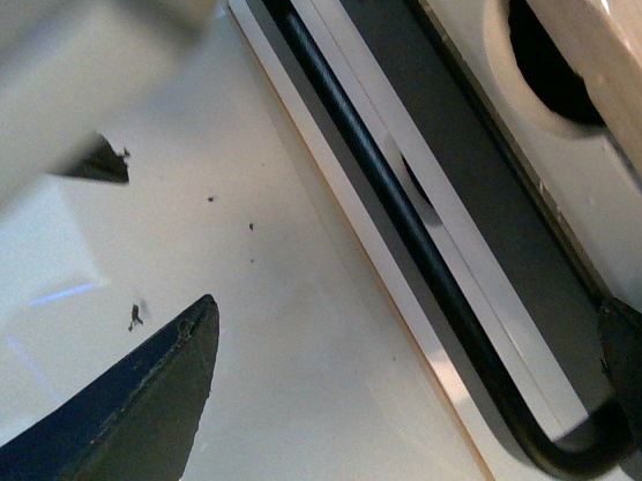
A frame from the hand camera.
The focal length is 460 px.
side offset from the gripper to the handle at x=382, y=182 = Left: 0.2 in
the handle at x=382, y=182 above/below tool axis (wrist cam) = Up: 0.8 in
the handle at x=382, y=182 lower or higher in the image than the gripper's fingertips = Higher
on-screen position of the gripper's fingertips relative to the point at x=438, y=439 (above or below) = Above
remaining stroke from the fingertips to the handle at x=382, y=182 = 0.9 in
